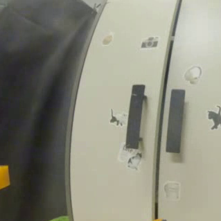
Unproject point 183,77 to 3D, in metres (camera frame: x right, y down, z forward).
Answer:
(0.164, -0.087, 0.486)

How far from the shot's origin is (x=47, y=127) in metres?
0.983

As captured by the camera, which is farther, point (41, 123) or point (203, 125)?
point (41, 123)

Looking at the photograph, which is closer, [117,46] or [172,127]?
[172,127]

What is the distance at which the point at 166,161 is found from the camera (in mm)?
465

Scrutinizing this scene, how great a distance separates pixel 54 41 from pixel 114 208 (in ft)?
2.857

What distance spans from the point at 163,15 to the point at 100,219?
636mm

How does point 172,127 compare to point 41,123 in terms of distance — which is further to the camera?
point 41,123

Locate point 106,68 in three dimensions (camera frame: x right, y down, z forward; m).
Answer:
(-0.017, -0.126, 0.595)

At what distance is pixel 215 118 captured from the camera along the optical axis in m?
0.429

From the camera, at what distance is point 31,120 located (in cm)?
91.8

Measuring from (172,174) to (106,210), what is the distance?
213 mm

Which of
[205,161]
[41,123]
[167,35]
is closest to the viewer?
[205,161]

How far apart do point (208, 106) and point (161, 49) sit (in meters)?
0.207

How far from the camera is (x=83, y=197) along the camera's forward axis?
566 millimetres

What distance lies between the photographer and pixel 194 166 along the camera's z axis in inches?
16.99

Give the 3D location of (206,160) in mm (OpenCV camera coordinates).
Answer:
(198, 121, 420)

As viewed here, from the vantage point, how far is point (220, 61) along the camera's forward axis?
0.451 m

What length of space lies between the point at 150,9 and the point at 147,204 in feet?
1.924

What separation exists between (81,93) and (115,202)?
32.8 cm

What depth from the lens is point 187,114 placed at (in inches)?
18.18

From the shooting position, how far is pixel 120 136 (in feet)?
1.747

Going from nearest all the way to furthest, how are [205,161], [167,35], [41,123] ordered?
[205,161] < [167,35] < [41,123]
